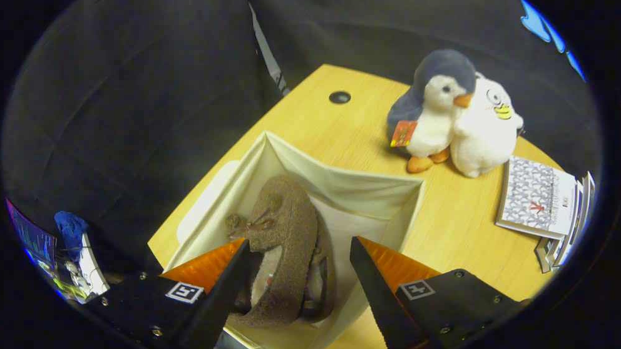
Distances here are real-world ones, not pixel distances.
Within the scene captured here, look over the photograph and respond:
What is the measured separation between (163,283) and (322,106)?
531 millimetres

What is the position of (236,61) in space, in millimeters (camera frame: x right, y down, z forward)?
(-285, -501, 647)

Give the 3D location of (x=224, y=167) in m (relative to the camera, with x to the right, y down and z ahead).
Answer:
(-0.208, -0.016, 0.468)

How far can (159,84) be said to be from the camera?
0.481m

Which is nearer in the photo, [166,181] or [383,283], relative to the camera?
[383,283]

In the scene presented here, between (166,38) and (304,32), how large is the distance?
19.11 inches

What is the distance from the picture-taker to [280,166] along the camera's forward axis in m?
0.288

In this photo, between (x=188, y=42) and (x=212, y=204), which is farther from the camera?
(x=188, y=42)

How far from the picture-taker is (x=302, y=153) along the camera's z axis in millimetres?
225

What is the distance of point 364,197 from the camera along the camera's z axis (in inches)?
9.54

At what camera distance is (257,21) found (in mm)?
625

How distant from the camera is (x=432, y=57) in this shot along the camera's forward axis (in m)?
0.206

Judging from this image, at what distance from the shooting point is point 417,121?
0.952 ft

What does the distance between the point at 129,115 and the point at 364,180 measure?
72.8 centimetres

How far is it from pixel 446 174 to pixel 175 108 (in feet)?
2.724

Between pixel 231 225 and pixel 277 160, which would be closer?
pixel 231 225

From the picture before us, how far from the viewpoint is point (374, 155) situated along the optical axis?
40.5cm

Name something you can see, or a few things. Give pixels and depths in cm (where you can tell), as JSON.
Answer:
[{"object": "plush penguin", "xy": [432, 109], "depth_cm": 26.1}, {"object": "open box", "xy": [331, 184], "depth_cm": 23.9}, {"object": "white plush toy", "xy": [485, 130]}, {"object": "wooden worktop", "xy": [344, 143], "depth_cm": 43.8}, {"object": "flat pale lid", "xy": [203, 202], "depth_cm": 43.2}]
